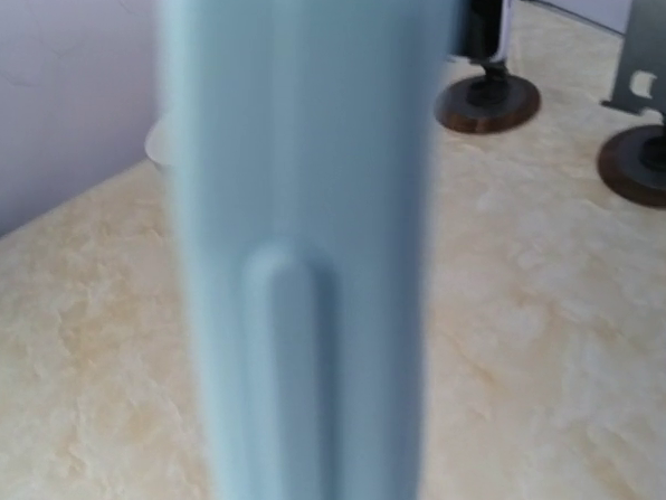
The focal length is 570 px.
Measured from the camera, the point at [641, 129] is 398 mm away.
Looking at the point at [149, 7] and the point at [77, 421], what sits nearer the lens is the point at [77, 421].
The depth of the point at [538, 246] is 358 mm.
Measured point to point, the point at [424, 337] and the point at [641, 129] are 243 mm apart.
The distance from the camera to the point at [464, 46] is 428 mm.
